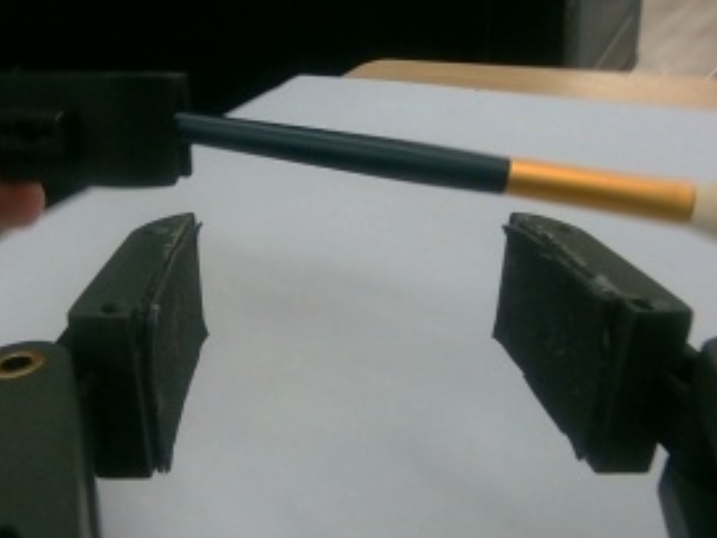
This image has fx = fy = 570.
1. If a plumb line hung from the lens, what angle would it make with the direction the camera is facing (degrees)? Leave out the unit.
54
